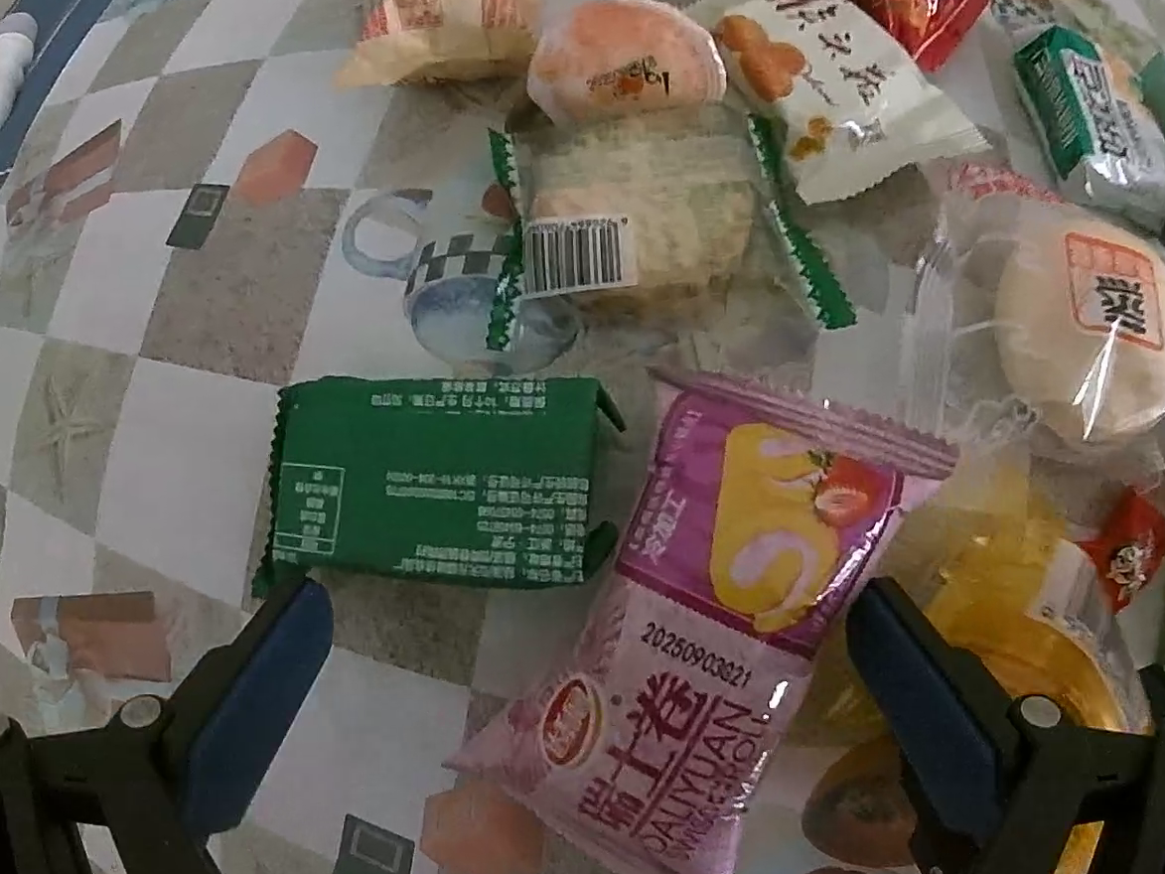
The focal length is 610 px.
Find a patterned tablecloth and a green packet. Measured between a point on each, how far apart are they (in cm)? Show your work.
Patterned tablecloth: at (192, 282), depth ≈ 16.4 cm
Green packet: at (440, 486), depth ≈ 11.7 cm
Offset in the image plane ≈ 11.2 cm
Depth offset = 16.4 - 11.7 = 4.7 cm
Straight-line distance = √(offset in the image plane² + depth offset²) = √(11.2² + 4.7²) = 12.1 cm
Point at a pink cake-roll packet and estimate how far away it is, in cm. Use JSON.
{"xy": [686, 679], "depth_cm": 9.1}
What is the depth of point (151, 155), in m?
0.181
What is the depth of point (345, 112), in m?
0.173
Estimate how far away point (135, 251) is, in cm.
17.0
